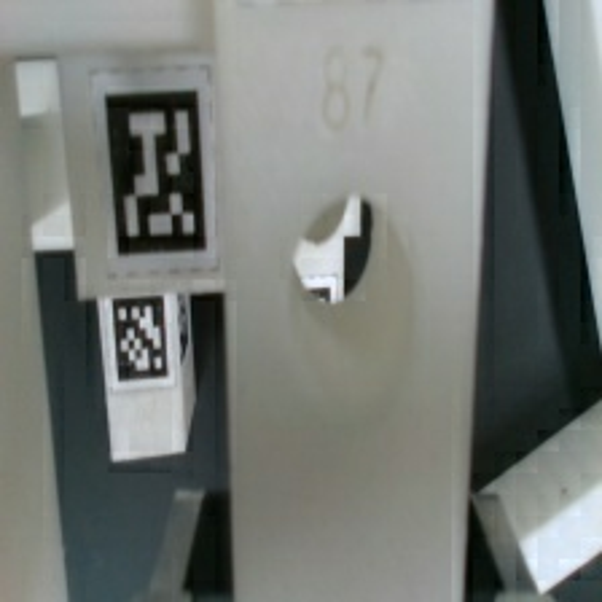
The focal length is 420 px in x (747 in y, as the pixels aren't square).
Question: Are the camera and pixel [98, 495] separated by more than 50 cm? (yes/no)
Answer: No

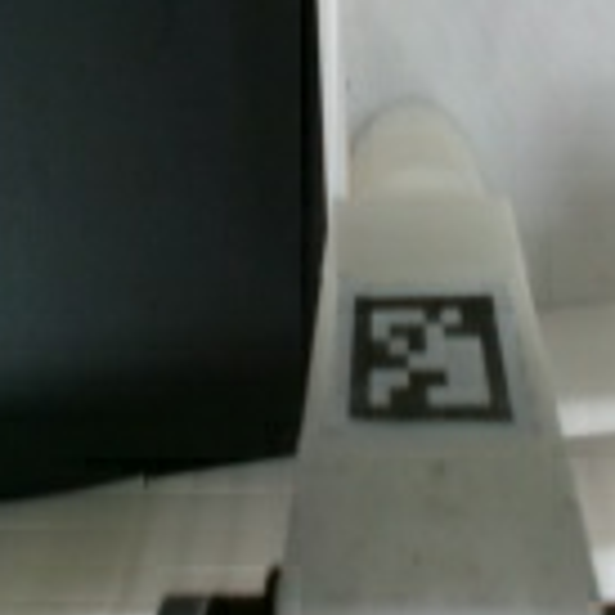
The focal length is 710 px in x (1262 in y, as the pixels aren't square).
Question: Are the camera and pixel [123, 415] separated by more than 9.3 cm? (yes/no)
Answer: Yes

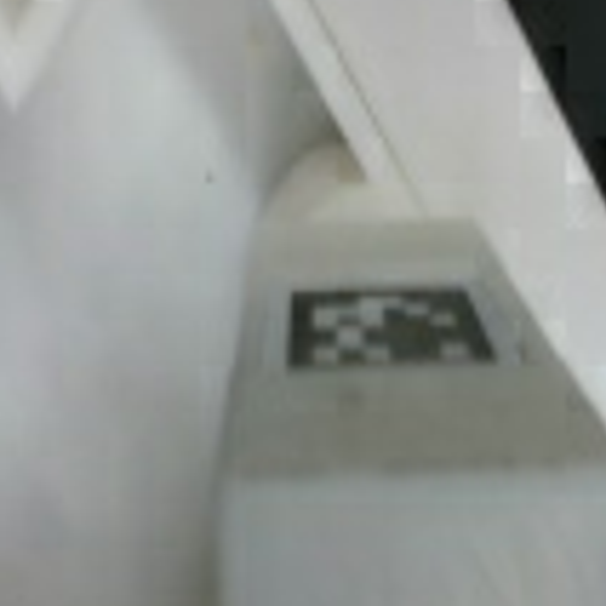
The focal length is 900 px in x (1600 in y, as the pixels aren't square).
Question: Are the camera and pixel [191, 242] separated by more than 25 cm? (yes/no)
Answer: No

